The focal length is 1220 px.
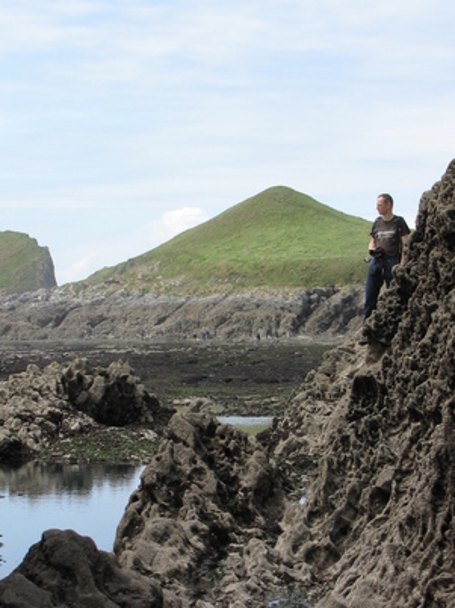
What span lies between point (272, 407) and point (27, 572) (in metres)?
36.0

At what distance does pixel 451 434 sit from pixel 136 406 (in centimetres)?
3205

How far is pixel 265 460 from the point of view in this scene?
2676 cm

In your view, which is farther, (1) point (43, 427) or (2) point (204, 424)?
(1) point (43, 427)

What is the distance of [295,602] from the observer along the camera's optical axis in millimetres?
19284

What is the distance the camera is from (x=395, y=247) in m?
22.7

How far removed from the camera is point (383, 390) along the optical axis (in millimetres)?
19757

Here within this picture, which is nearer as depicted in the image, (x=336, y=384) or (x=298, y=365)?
(x=336, y=384)

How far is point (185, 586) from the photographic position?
19.9 metres

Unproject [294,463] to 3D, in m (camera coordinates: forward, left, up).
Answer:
(31.50, -1.73, -4.15)

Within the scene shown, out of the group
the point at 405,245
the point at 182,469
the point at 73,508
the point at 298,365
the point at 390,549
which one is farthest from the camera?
the point at 298,365

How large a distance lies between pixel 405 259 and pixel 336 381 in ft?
48.0

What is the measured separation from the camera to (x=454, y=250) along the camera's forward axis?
17500mm

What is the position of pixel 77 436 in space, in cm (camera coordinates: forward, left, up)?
(4184, 516, -456)

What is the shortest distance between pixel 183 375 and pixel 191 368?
23.2ft

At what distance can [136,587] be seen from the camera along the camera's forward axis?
16.3 meters

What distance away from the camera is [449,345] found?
14.1m

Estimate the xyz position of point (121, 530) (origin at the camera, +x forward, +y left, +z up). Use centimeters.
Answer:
(2312, 202, -432)

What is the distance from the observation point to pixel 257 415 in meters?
49.4

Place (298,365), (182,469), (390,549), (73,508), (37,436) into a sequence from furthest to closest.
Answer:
1. (298,365)
2. (37,436)
3. (73,508)
4. (182,469)
5. (390,549)

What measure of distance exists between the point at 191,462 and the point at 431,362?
8366 mm

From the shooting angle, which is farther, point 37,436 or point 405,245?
point 37,436

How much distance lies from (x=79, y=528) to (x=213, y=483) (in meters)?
4.13
